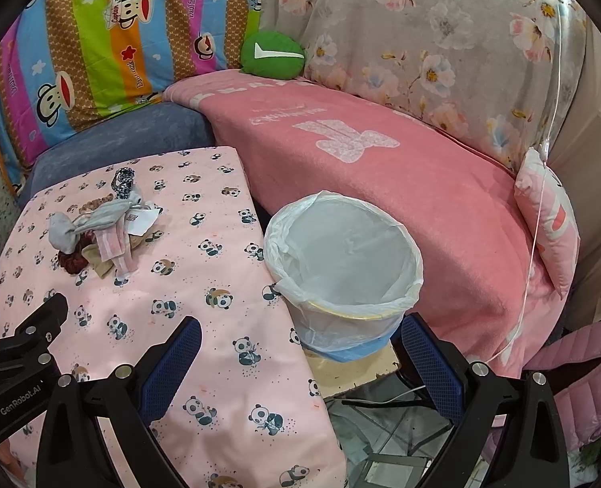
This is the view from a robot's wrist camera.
Which one's further back, the lined bin at (343, 270) or the point at (315, 391)?

the lined bin at (343, 270)

Is the point at (482, 328) located more distant from the camera compared to the point at (182, 385)? Write 1 for yes and 0 for no.

1

Which has the lower depth value, the point at (369, 235) or the point at (200, 113)?

the point at (369, 235)

Which is closer to the camera if you compare the point at (272, 303) and the point at (461, 125)?

the point at (272, 303)

The lined bin at (343, 270) to the point at (272, 303), how far?

27.7 cm

If I drew a straight line from the point at (182, 385) to the point at (200, 113), how long would it be?

87.7 cm

The point at (369, 235) to the point at (482, 328), how far?

29.1 cm

